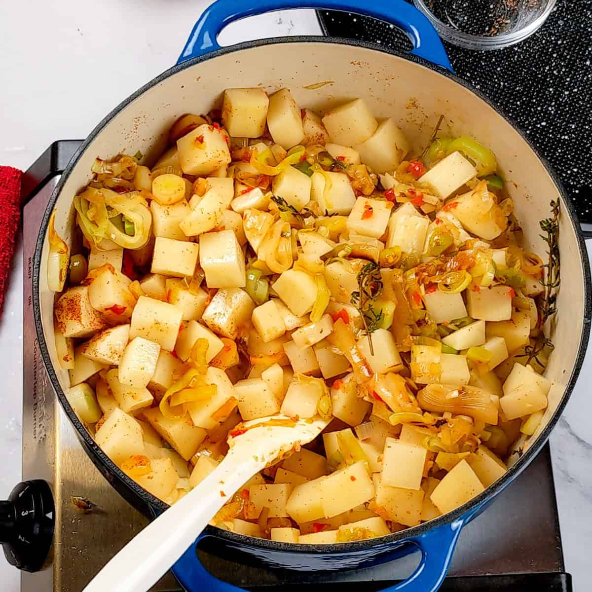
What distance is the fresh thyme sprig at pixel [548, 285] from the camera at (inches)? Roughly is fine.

22in

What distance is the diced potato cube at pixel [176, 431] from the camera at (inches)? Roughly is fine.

21in

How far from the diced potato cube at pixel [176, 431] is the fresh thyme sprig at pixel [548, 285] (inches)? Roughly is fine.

8in

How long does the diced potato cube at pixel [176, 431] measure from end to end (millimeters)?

32mm

